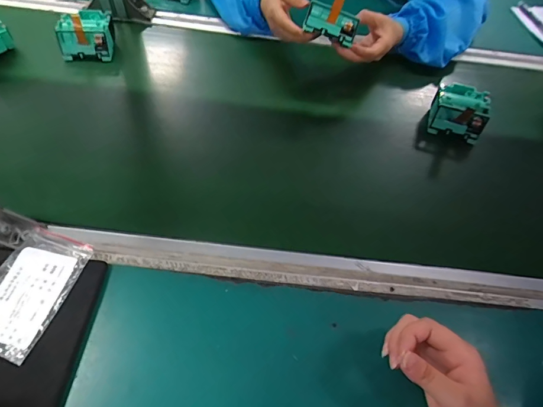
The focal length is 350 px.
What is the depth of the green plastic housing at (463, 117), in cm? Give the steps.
Edge pixels: (431, 103), (489, 118)
True size ≈ 9.0 cm
Apparent size = √((489 − 431)² + (118 − 103)²) = 60 px
Distance = focal length × true size / apparent size = 350 × 9.0 / 60 = 52.5 cm
